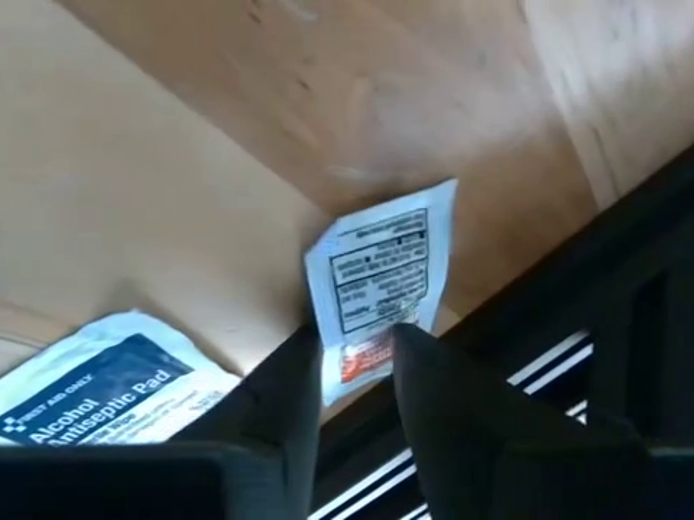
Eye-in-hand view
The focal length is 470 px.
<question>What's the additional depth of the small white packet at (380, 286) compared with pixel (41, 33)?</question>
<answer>Looks like 0.051 m.</answer>
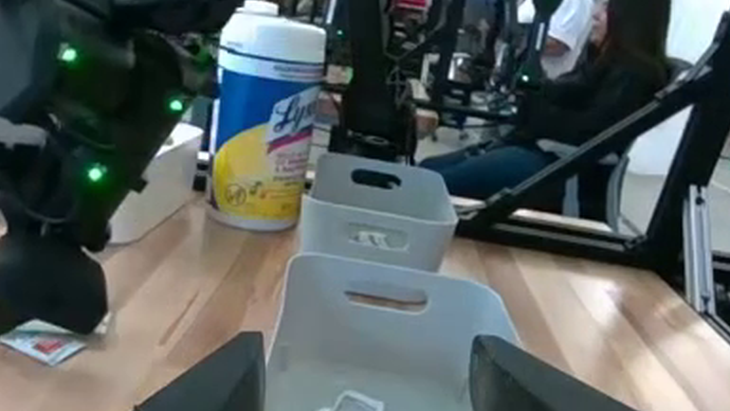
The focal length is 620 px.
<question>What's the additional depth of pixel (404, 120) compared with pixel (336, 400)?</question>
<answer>Looks like 0.322 m.</answer>
